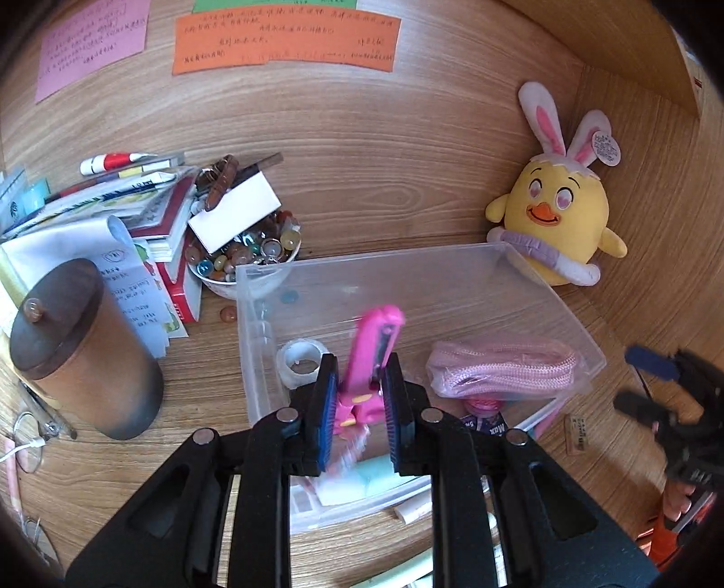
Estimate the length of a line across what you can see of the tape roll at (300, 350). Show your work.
True span: about 3.9 cm
Opposite edges: (277, 370), (328, 351)
Span in the image = sqrt((328 - 277)^2 + (370 - 351)^2) = 54 px
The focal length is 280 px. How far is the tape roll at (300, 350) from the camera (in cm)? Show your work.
Distance from the camera = focal length * true span / span in the image = 280 * 3.9 / 54 = 20.2 cm
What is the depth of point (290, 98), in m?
0.21
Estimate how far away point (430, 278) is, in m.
0.26
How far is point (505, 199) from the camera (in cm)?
35.8
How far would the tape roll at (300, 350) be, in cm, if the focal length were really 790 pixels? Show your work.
Distance from the camera = focal length * true span / span in the image = 790 * 3.9 / 54 = 57.1 cm
